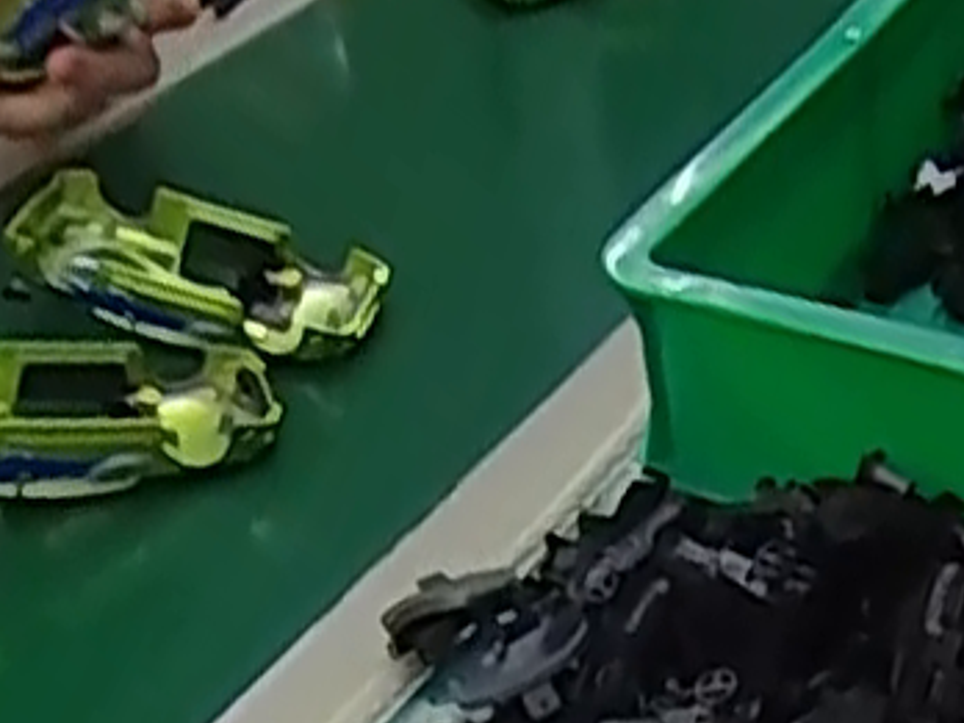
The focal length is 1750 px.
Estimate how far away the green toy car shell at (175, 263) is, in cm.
63.5
